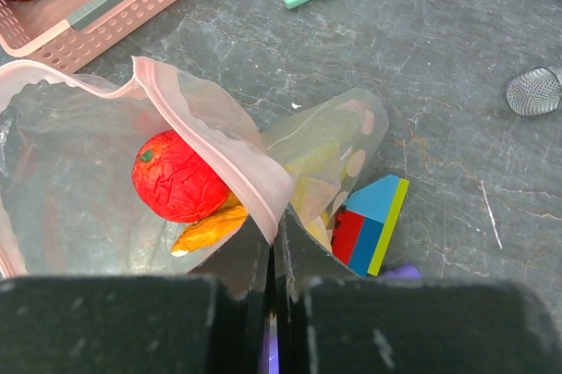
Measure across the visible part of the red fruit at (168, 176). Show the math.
Actual span ≈ 6.6 cm
Endpoints: (141, 148), (207, 215)
Span in pixels = √((207 - 141)² + (215 - 148)²) = 94 px
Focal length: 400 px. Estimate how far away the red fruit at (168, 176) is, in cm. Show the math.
Distance from the camera = focal length × actual span / span in pixels = 400 × 6.6 / 94 = 28.1 cm
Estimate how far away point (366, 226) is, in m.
0.377
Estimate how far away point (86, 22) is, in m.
0.398
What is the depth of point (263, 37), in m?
0.459
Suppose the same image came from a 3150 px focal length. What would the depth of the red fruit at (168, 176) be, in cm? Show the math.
Distance from the camera = focal length × actual span / span in pixels = 3150 × 6.6 / 94 = 221.2 cm
